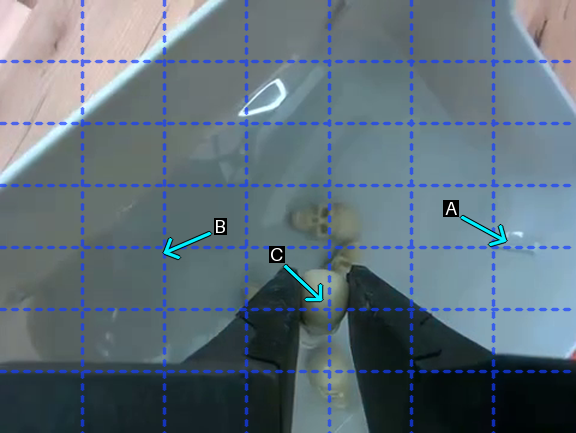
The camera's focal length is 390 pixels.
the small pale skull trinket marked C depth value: 97 mm
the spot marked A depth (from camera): 177 mm
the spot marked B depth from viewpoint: 144 mm
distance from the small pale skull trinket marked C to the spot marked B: 71 mm
